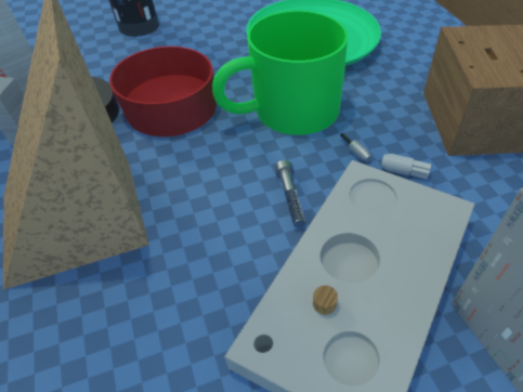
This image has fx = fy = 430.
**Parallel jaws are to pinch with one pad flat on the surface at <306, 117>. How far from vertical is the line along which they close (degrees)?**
88°.

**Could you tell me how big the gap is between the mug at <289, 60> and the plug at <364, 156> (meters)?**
0.020 m.

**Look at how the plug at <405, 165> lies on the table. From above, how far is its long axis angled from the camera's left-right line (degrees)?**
22°.

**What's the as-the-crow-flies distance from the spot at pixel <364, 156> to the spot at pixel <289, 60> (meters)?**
0.137 m.

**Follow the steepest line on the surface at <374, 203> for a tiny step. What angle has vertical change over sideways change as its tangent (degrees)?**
0°.

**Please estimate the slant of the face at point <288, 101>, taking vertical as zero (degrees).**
1°.

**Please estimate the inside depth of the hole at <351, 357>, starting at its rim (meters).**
0.006 m.

